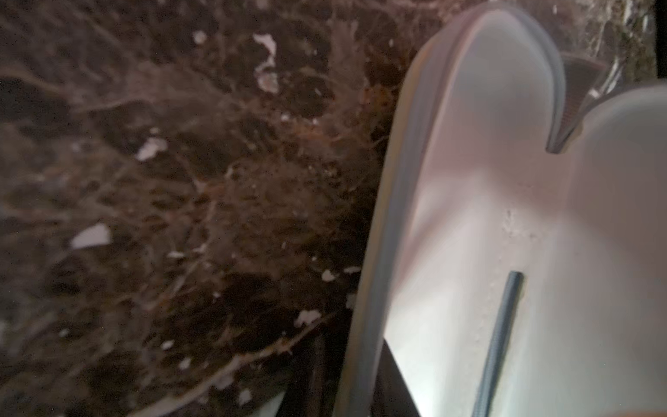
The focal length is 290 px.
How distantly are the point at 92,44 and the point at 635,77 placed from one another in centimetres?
28.0

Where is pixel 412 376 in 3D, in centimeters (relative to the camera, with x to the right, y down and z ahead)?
(3.3, 6.4, 12.4)

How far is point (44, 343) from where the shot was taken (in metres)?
0.063

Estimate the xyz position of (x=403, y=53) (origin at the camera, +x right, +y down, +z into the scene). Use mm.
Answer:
(22, -45, 86)

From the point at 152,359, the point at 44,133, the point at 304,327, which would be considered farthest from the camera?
the point at 304,327

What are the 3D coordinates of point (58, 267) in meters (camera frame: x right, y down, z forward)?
(-0.054, 0.011, 0.060)

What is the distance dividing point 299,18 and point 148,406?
0.097 m

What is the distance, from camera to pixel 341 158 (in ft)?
0.280

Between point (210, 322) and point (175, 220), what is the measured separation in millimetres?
28

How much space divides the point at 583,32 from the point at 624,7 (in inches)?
1.91

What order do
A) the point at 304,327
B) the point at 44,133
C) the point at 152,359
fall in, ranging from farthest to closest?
the point at 304,327
the point at 152,359
the point at 44,133

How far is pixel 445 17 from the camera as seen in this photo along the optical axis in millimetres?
90

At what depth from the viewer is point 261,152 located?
7.3cm

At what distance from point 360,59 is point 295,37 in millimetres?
20

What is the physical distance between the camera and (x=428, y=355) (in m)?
0.126

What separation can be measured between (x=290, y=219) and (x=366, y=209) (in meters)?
0.026

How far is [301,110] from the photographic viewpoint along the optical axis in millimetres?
75

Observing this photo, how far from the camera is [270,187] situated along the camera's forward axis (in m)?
0.077

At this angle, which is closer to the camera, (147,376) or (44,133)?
(44,133)

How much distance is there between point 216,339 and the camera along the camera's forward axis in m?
0.081

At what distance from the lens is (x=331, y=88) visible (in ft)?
0.255

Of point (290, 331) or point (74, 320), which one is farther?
point (290, 331)

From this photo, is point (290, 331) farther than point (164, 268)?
Yes
